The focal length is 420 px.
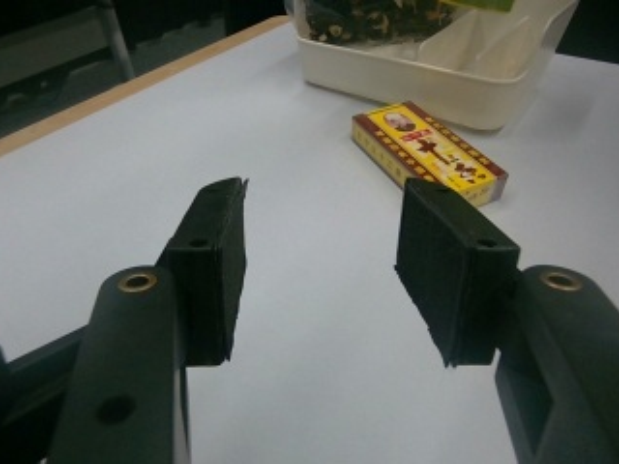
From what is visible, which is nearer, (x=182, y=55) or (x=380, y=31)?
(x=380, y=31)

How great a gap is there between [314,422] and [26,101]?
7.234 feet

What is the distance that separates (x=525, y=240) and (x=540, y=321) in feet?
0.789

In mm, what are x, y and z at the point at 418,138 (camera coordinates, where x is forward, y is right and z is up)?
(331, 85, 73)

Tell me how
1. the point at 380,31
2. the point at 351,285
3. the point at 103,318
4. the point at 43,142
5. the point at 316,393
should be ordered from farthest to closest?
1. the point at 380,31
2. the point at 43,142
3. the point at 351,285
4. the point at 316,393
5. the point at 103,318

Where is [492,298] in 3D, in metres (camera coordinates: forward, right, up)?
(0.082, 0.035, -0.013)

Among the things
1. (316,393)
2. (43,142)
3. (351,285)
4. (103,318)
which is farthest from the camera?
(43,142)

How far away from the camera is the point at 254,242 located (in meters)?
0.285

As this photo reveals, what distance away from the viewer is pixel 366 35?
1.395ft

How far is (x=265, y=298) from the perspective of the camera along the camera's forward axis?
25.1cm

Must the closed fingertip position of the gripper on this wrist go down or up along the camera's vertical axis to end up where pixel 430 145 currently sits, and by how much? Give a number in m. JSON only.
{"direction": "up", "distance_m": 0.061}

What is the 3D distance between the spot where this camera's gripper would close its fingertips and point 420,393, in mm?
142

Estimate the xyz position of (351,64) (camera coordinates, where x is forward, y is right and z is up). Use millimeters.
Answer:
(398, 39, 158)

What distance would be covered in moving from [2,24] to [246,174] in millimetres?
1919

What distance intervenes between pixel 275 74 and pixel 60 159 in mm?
243

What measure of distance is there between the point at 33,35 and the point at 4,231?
5.166 feet

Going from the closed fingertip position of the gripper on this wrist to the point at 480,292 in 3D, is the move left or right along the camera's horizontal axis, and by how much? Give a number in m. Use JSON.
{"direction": "right", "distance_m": 0.032}

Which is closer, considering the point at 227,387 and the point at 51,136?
the point at 227,387

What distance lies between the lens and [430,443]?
191mm

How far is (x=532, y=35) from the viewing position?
405 mm

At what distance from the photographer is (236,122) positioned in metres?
0.400

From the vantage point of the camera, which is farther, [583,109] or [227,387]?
[583,109]

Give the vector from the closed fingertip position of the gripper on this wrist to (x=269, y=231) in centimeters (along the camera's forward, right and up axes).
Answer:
(18.6, -2.9, -0.4)

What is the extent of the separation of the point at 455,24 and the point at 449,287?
0.402 meters

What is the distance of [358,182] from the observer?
1.082 ft

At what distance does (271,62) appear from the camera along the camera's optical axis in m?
0.500

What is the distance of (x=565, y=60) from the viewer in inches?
18.91
